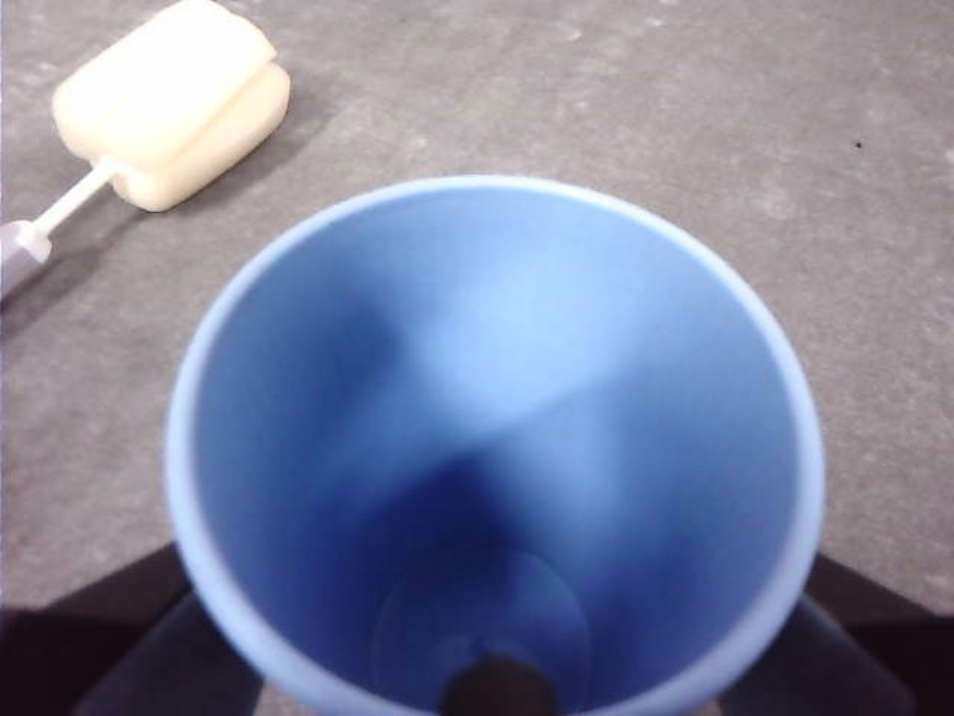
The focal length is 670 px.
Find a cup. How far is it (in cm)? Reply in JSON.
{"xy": [488, 416], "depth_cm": 12.6}
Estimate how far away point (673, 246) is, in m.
0.09
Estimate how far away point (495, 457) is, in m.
0.13
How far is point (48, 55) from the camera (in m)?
0.33
